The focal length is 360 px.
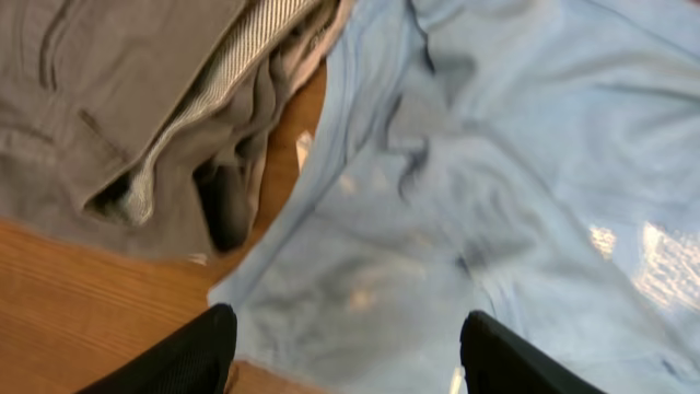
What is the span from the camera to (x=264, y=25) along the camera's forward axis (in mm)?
168

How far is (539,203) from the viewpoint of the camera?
21.6cm

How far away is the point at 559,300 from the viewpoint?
0.706 feet

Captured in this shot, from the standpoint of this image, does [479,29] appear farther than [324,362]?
No

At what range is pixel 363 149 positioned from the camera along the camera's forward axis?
0.23 m

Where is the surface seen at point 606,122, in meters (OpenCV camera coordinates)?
(0.151, -0.045, 0.209)

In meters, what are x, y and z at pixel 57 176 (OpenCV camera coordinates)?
(-0.179, -0.013, 0.214)

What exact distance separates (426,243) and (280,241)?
9.7 cm

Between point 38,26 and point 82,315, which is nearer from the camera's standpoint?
point 38,26

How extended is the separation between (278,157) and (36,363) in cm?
25.3

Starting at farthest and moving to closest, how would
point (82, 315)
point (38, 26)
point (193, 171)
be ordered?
point (82, 315) → point (38, 26) → point (193, 171)

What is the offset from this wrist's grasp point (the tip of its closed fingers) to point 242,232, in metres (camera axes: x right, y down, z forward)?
(-0.059, -0.015, 0.100)

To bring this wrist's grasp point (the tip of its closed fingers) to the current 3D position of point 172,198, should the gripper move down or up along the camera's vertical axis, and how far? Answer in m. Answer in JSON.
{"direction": "up", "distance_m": 0.033}

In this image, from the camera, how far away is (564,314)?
8.46 inches

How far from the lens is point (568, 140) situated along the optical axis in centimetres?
21.2

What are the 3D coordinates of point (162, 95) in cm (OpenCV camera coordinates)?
(-8.9, -4.8, 16.5)

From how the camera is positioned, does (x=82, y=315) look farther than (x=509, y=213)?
Yes

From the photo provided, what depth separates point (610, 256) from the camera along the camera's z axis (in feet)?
0.69

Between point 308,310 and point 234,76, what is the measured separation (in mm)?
154

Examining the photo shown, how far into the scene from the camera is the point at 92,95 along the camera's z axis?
18.0cm

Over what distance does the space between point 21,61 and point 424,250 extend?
258 millimetres

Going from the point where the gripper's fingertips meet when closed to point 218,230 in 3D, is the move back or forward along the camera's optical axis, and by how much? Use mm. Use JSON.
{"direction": "forward", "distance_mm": 97}

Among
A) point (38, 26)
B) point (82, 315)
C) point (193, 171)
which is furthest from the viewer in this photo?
point (82, 315)

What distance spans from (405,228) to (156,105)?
6.06 inches

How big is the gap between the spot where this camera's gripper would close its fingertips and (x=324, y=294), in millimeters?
147

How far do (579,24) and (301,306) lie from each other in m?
0.25

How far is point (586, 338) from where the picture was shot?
213 millimetres
